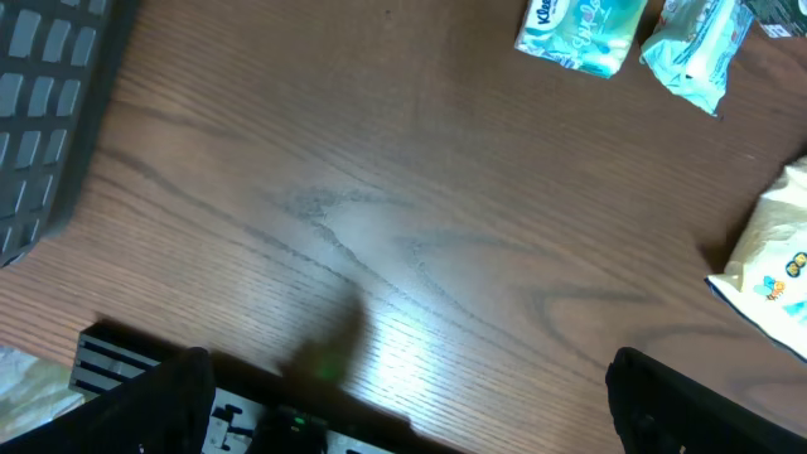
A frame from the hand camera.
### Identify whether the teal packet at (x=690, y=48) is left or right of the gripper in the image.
Right!

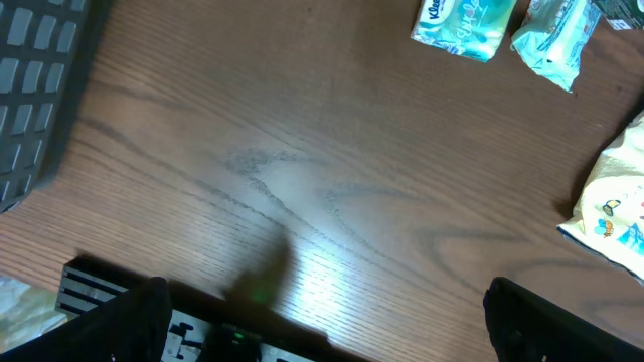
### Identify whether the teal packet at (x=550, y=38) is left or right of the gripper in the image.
Right!

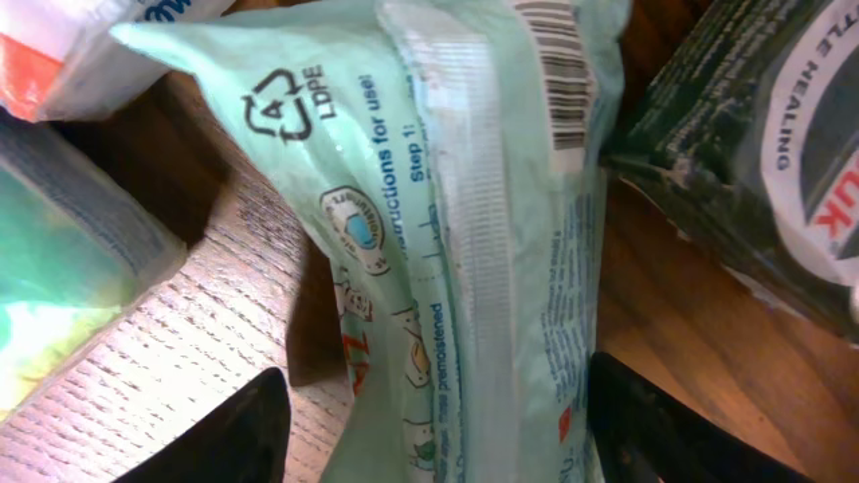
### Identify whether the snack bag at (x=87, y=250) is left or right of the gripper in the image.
Left!

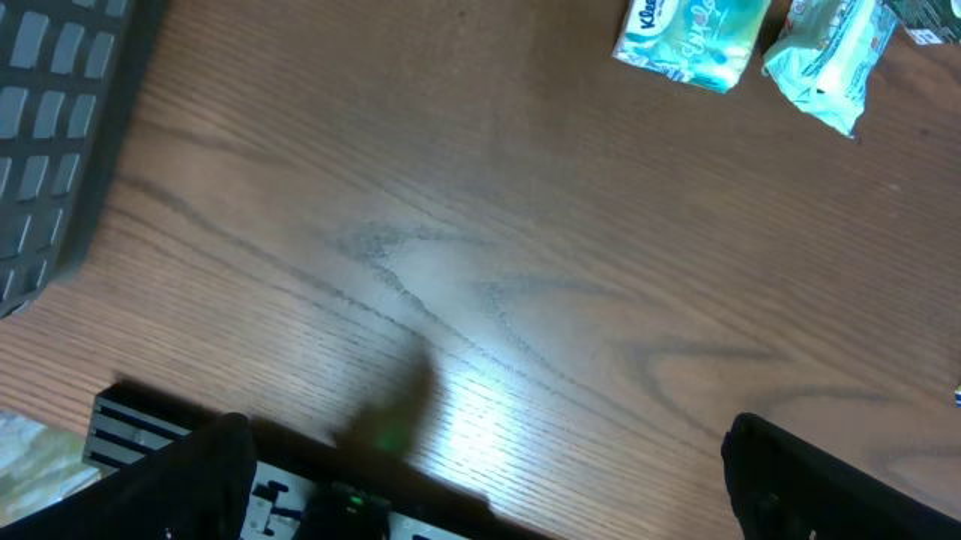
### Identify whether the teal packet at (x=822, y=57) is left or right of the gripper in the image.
Right!

